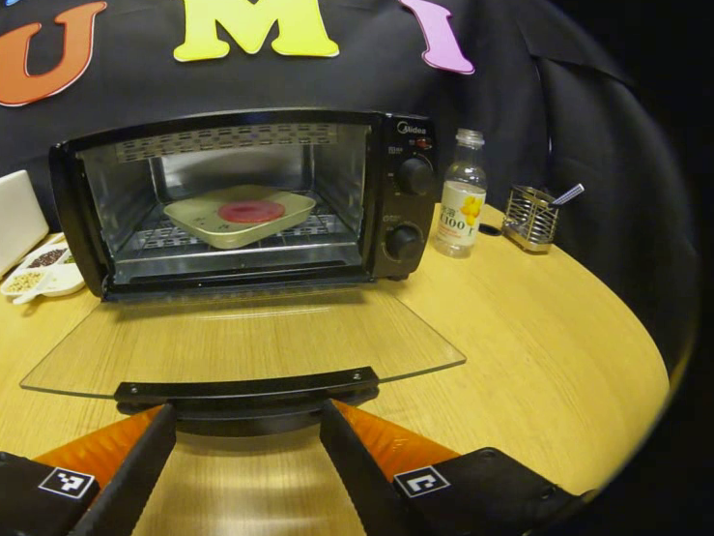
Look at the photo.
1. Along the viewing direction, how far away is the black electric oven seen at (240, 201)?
Approx. 33.3 centimetres
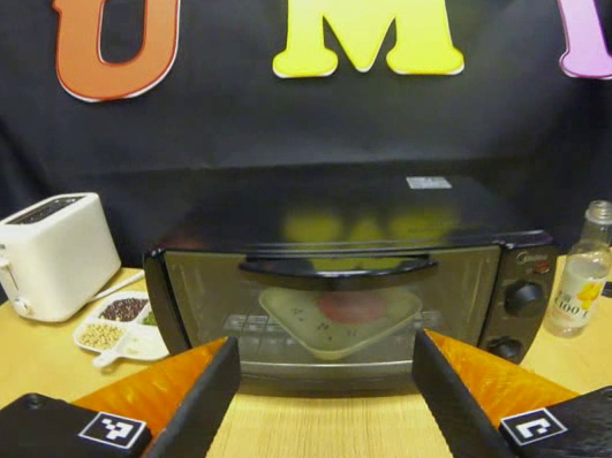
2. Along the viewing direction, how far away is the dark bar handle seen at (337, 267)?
Approx. 23.0 centimetres
